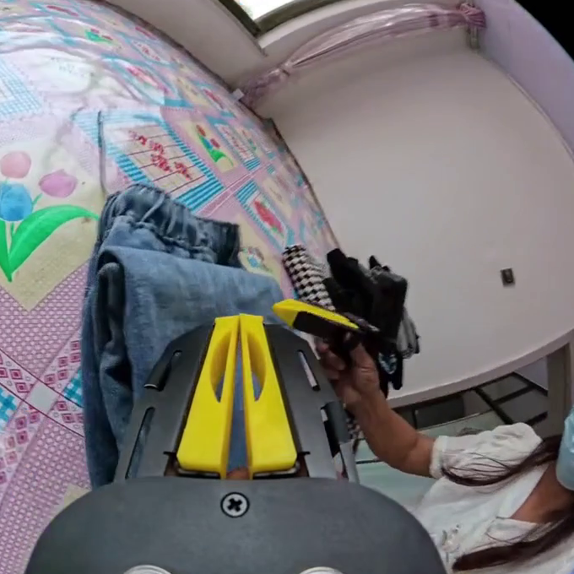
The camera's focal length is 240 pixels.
Q: Is point <176, 152> less than 60 cm out from the lens?
A: yes
Q: Quick one: depth of point <319, 148> in cm? Answer in a sentence.
A: In camera coordinates, point <319, 148> has a depth of 161.0 cm.
Q: From the camera, how far is point <46, 326> in cm? Answer in a sentence.
A: Point <46, 326> has a depth from the camera of 11.2 cm.
Q: Taking point <109, 180> as the reference, how far behind it is point <219, 206> in depth in cm? Answer in a sentence.
A: Point <219, 206> sits deeper in the scene than point <109, 180>, by 21.6 cm.
Q: distance point <219, 206> and point <46, 326>
[cm] Answer in a sentence.
A: The real-world distance between point <219, 206> and point <46, 326> is approximately 37.7 cm.
Q: Tell me the distance between the camera and point <227, 202>. [cm] Answer in a sentence.
A: From where the picture was taken, point <227, 202> is about 47.8 cm away.
Q: How far is point <176, 152> from point <109, 180> in cm? Answer in a sentence.
A: Measured point to point, point <176, 152> and point <109, 180> are 20.9 cm apart.
Q: i need the depth for point <31, 353>
[cm] Answer in a sentence.
A: The z-distance from the camera to point <31, 353> is 9.4 cm.
